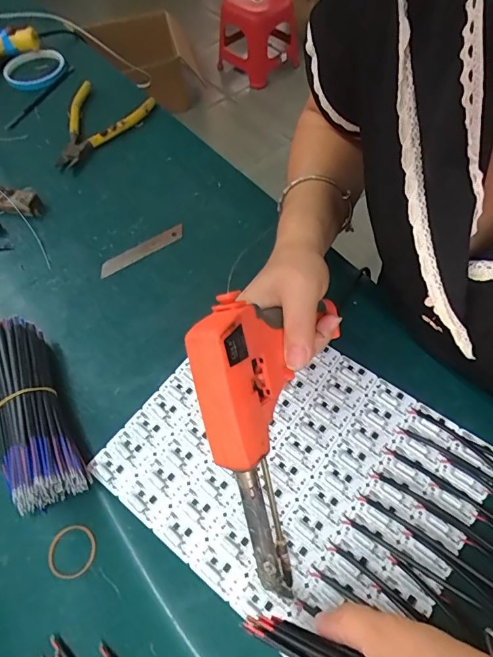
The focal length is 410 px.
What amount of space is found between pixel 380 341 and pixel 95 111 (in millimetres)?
524

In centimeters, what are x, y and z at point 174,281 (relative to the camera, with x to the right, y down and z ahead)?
(-7.1, -4.6, 40.2)

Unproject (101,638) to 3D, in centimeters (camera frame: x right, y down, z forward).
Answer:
(-9.3, 19.9, 26.4)

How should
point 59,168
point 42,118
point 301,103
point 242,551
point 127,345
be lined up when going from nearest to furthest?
point 242,551 → point 127,345 → point 59,168 → point 42,118 → point 301,103

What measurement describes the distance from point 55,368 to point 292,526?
0.227m

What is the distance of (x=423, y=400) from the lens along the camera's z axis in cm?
33.3

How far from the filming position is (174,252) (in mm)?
419

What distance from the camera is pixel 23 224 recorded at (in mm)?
430

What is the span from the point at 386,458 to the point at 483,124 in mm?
227

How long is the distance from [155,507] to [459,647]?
0.198 metres

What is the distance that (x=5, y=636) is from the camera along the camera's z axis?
0.869 ft

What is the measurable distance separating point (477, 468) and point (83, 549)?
0.289m

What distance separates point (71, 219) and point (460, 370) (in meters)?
0.413

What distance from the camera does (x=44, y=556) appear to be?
0.946ft

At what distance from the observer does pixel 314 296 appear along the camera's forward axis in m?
0.264

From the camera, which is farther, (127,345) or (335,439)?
(127,345)

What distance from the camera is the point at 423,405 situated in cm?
32.8

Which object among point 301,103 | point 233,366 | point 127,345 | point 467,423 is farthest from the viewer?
point 301,103

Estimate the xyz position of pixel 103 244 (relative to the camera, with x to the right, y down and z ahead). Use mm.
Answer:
(-147, -86, 425)

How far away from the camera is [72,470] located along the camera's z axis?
0.287m

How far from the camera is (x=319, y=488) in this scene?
302mm

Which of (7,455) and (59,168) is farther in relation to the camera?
(59,168)

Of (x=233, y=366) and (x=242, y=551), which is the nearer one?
(x=233, y=366)
